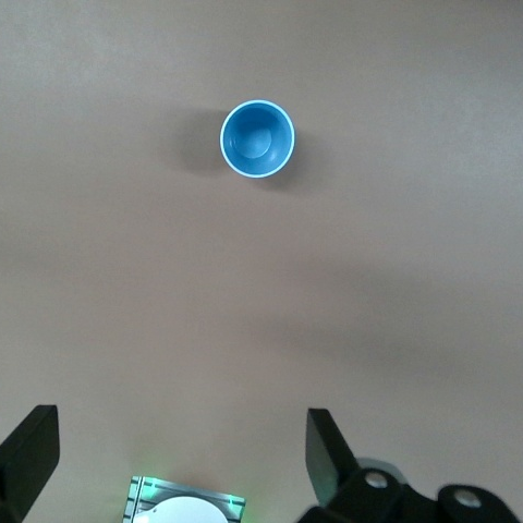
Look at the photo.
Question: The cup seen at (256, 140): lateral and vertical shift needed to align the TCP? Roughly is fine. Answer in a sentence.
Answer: Move the gripper 0.07 m to the right and 0.17 m up.

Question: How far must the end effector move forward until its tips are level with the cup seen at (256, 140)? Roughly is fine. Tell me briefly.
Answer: Around 0.40 m forward.

